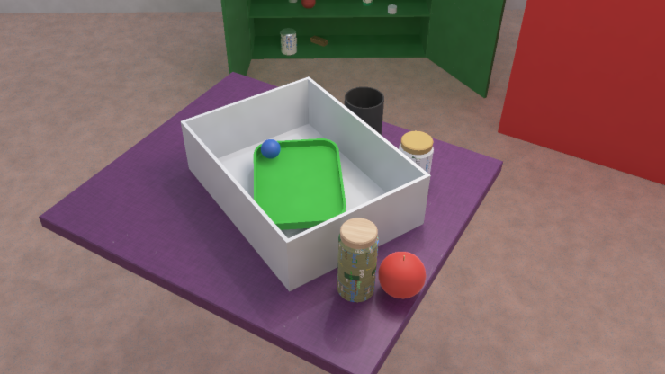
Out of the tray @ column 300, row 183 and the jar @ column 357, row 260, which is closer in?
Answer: The jar
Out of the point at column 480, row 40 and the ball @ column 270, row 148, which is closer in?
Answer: The ball @ column 270, row 148
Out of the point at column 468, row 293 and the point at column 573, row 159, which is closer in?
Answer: The point at column 468, row 293
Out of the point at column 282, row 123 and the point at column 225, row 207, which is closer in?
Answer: The point at column 225, row 207
